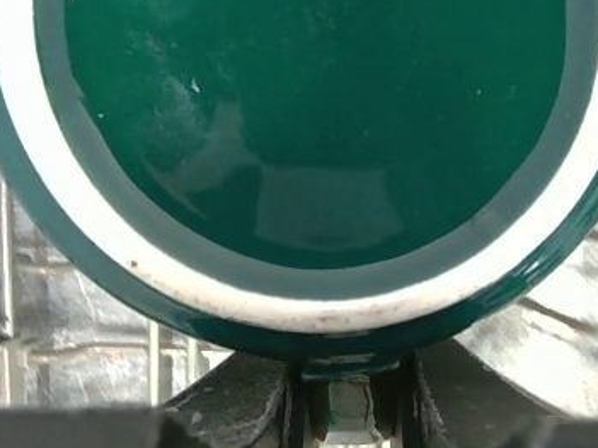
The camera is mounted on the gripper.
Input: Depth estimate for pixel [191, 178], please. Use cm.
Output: 9.4
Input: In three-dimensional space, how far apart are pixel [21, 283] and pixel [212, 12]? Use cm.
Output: 17.2
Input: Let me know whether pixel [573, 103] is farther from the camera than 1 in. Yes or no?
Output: yes
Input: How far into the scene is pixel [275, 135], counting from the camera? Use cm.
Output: 9.3
